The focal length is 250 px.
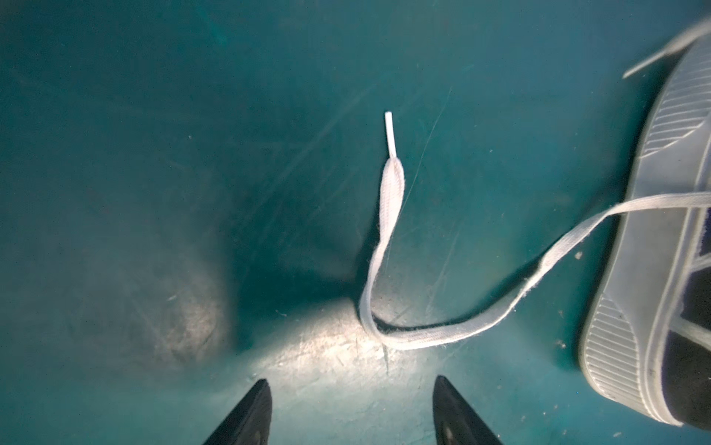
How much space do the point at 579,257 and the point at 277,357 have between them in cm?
19.6

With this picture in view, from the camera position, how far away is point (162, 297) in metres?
0.096

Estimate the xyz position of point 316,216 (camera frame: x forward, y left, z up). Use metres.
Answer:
(0.108, 0.015, 0.010)

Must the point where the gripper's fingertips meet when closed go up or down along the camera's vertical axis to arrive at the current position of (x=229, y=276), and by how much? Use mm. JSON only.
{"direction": "up", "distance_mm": 38}

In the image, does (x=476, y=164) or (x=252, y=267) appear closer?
(x=252, y=267)

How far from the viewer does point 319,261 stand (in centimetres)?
11.2

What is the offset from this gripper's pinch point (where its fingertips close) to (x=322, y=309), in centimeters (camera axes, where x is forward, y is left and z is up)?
(2.2, 1.2, 2.1)

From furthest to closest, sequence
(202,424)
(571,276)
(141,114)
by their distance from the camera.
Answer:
(571,276) → (202,424) → (141,114)

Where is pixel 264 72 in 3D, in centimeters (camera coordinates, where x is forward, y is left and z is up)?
(9.2, 3.2, 5.9)

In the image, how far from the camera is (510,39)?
119 mm

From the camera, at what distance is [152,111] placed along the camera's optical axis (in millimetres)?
85

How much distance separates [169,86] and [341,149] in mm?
63

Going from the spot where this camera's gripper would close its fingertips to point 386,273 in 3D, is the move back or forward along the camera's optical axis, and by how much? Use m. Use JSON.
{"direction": "forward", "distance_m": 0.029}

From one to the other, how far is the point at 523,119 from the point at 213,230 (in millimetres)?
159

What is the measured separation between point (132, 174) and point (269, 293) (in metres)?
0.063

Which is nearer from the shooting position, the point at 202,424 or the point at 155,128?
the point at 155,128

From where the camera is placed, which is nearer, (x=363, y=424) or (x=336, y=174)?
(x=336, y=174)

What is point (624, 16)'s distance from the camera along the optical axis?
137mm

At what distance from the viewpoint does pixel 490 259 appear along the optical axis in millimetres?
141

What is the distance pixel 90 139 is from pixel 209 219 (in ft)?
0.136

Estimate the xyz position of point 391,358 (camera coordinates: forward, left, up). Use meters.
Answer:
(0.134, -0.022, -0.058)

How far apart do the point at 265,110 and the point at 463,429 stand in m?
0.117

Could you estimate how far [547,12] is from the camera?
0.402 ft

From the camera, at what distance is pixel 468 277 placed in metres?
0.139

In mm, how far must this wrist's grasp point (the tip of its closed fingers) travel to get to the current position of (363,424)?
60

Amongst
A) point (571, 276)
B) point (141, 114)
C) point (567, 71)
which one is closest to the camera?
point (141, 114)

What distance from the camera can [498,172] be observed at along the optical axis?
0.432 ft
